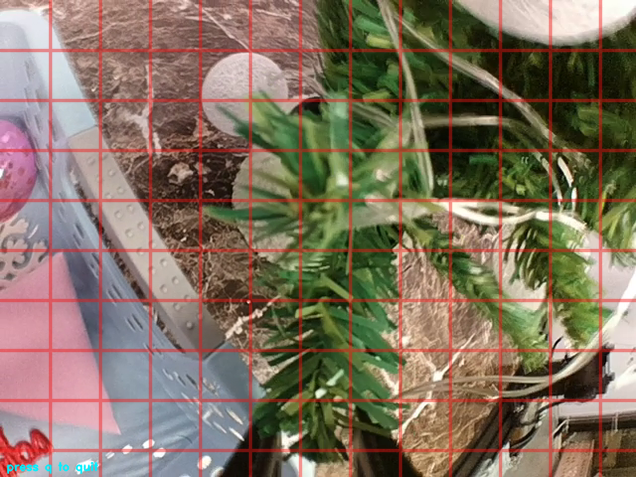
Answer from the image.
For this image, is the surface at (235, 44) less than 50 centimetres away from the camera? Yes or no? yes
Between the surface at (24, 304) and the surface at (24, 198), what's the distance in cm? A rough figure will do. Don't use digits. five centimetres
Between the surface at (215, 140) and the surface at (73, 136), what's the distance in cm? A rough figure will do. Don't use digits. thirteen centimetres
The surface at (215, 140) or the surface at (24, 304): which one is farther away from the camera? the surface at (215, 140)
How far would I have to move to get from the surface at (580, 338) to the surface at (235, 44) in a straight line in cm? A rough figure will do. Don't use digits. twenty-nine centimetres
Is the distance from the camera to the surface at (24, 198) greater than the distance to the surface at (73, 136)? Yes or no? yes
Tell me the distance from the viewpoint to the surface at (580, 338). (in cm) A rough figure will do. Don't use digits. eight centimetres
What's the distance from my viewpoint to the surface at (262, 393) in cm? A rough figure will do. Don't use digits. ten centimetres
